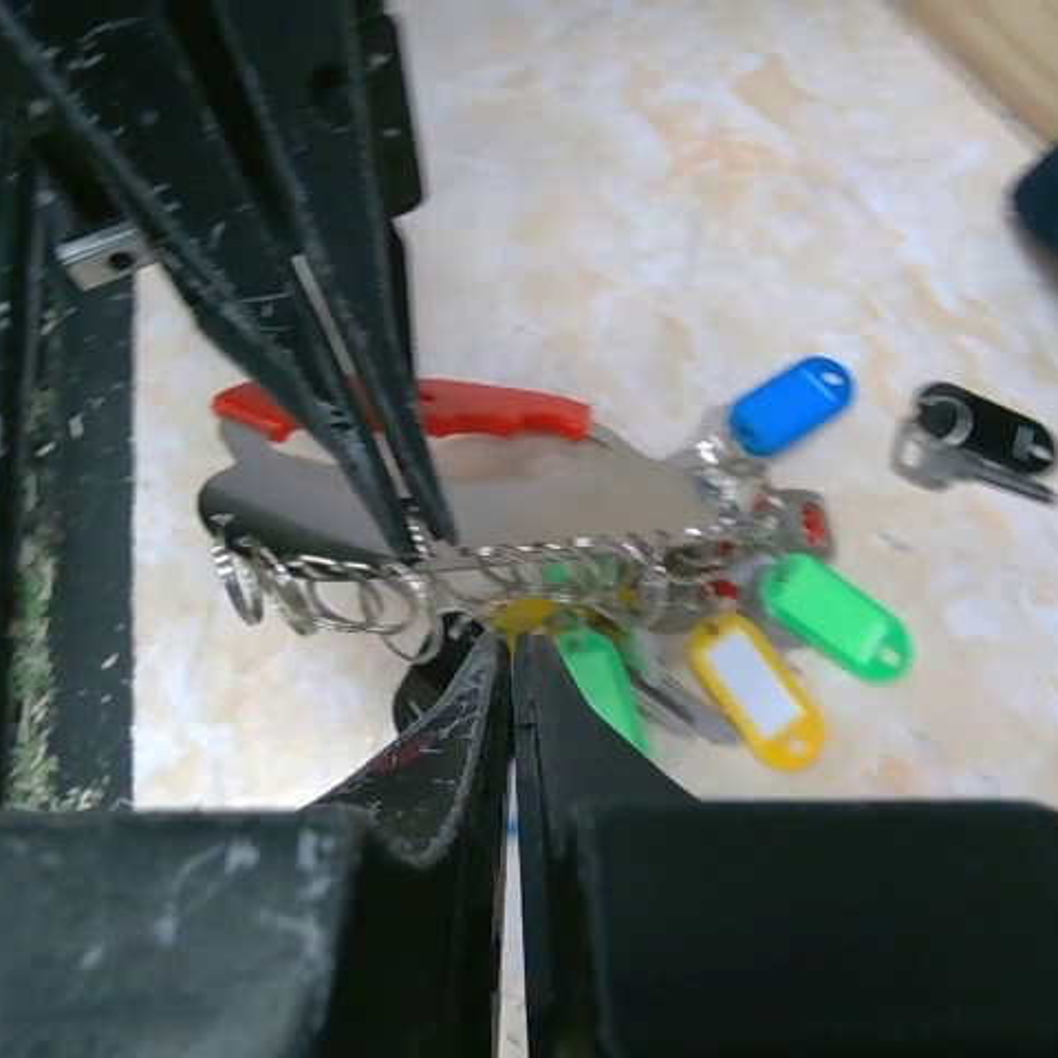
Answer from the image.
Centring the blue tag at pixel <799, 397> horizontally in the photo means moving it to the left.
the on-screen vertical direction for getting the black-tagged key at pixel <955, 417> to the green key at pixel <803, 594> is down
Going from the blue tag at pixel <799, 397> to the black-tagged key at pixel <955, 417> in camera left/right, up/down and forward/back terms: 54 mm right, 5 mm down and 10 mm forward.
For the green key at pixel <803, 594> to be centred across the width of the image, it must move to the left.
